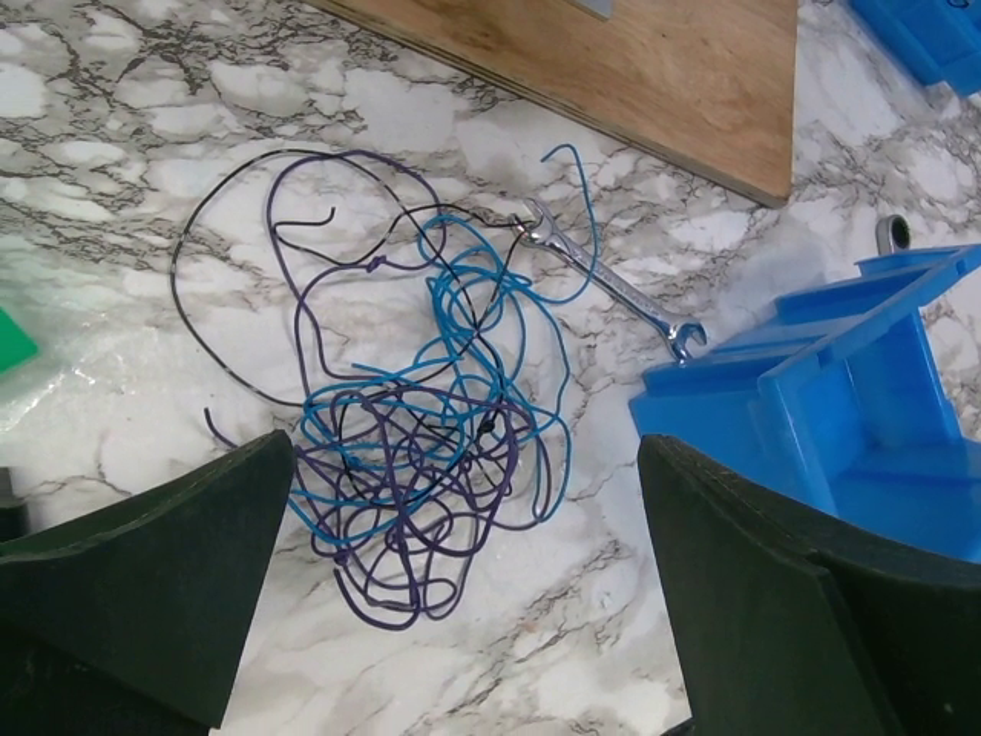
Which way, and how far, should the hand shift sideways to be centered on the wrench at (679, 328)? Tell me briefly.

4.7 inches right, approximately.

In the left-right direction, how far is the blue bin at (822, 402) from the fingers? Answer in a sentence.

I'd say 9.6 inches right.

Question for the scene: gripper goes 3 inches ahead in its facing direction — is the wrench at (679, 328) still beyond it? Return a boolean.

True

